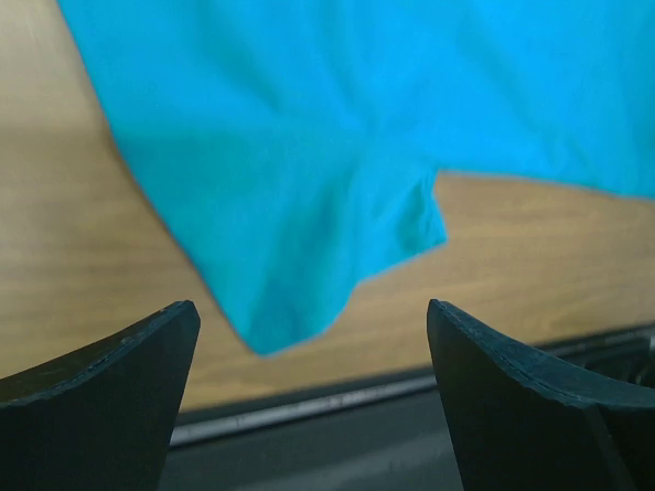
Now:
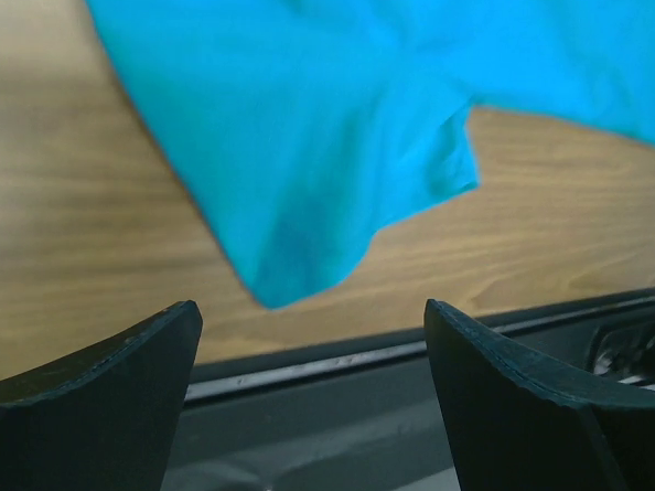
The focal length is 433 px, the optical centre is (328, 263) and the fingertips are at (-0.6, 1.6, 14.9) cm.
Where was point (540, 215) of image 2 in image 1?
[514, 262]
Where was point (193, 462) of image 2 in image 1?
out of view
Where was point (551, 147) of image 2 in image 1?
[518, 202]
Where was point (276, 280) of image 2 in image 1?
[266, 331]
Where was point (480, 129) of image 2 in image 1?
[447, 192]
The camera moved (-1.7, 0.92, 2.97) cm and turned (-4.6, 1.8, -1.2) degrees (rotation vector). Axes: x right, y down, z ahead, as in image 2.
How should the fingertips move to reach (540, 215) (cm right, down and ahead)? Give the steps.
Match in image 1: (514, 262)
Lens distortion: small
Without the rotation = (514, 262) rotated by (4.6, -1.8, 1.2) degrees = (499, 231)
Parallax in x = 499 - 540 = -41 px
Pixels from centre = 499 - 328 = 171 px
Depth = (focal length × move right - pixels from centre × move ahead) / parallax = (433 × (-1.7) - 171 × 2.97) / (-41) = (-736.1 - 507.87) / (-41) = -1243.97 / (-41) = 30.3 cm
Right of the camera ≈ 15.0 cm
Down from the camera ≈ -3.3 cm
Offset = (right, down, depth) - fingertips = (15.0, -3.3, 30.3) - (-0.6, 1.6, 14.9) = (15.6, -4.9, 15.4) cm
Between the fingers? no
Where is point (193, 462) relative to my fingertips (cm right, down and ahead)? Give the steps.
Match in image 1: out of view, so can't triangulate
Depth ≈ 24.1 cm
Right of the camera ≈ -7.6 cm
Down from the camera ≈ 11.2 cm
Offset = (right, down, depth) - fingertips = (-7.6, 11.2, 24.1) - (-0.6, 1.6, 14.9) = (-7.0, 9.6, 9.2) cm
Between the fingers? no
